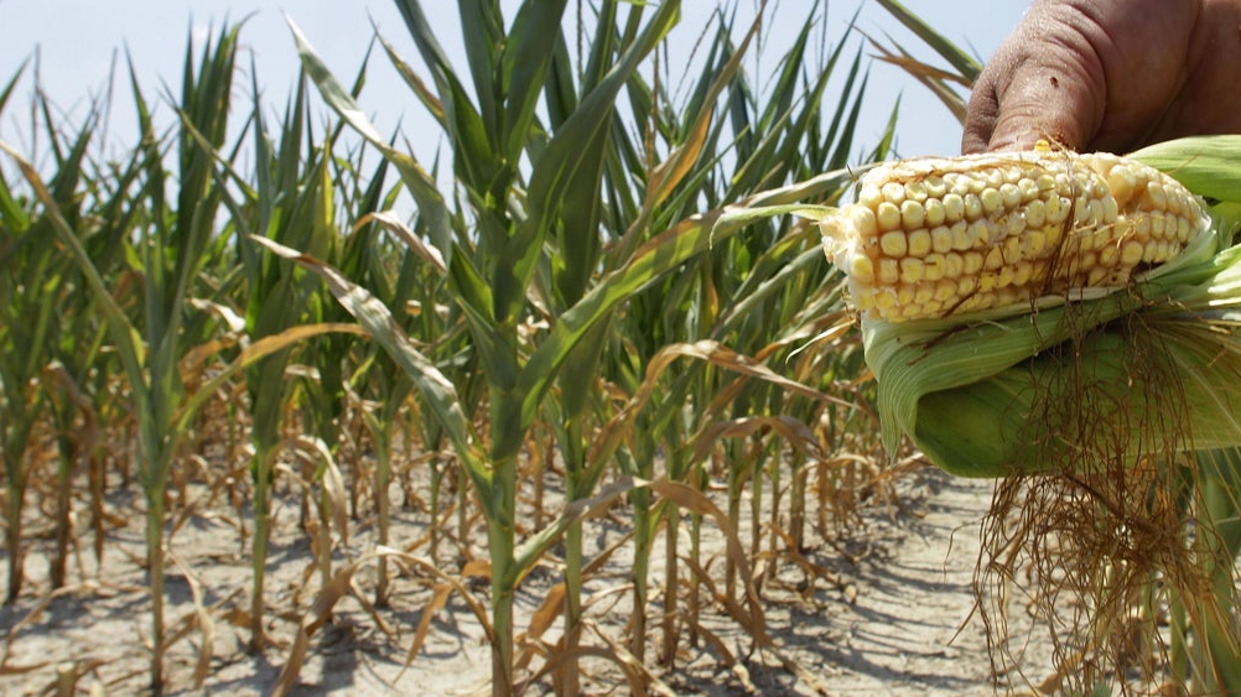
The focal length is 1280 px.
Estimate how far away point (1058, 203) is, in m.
0.42
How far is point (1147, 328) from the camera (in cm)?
42.8
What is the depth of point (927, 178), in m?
0.42
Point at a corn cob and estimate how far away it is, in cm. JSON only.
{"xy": [1003, 230], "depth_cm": 41.5}
